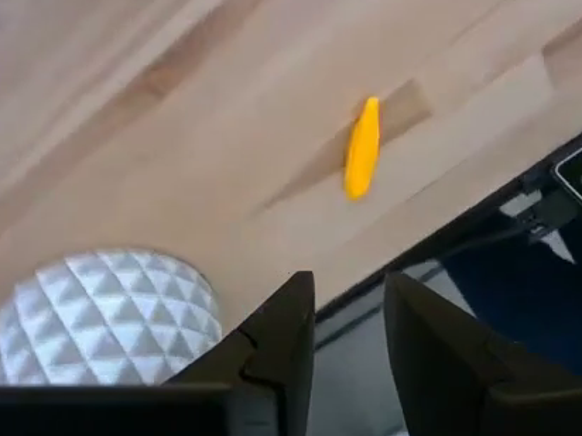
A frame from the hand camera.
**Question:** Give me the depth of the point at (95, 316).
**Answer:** approx. 25.1 centimetres

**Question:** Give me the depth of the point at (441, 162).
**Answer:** approx. 30.8 centimetres

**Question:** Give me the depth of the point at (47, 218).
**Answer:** approx. 26.2 centimetres

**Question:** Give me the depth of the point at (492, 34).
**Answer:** approx. 24.5 centimetres

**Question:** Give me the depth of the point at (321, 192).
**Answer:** approx. 30.0 centimetres

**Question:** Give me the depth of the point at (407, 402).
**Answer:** approx. 8.7 centimetres

